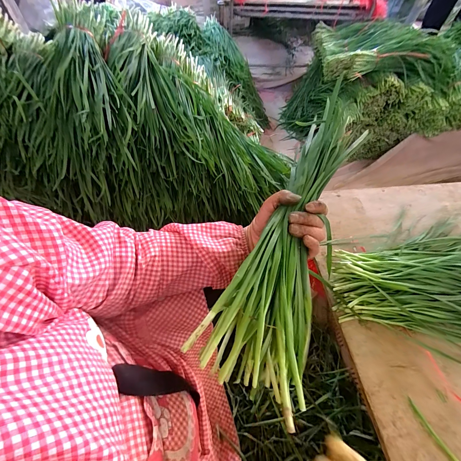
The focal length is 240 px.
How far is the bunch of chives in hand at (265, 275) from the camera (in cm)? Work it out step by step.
Opposite edges: (368, 132), (219, 383)
Actual span ≈ 36.7 cm
Span in pixels = √((368 - 219)² + (383 - 132)²) = 292 px
Distance from the camera = focal length × actual span / span in pixels = 240 × 36.7 / 292 = 30.2 cm
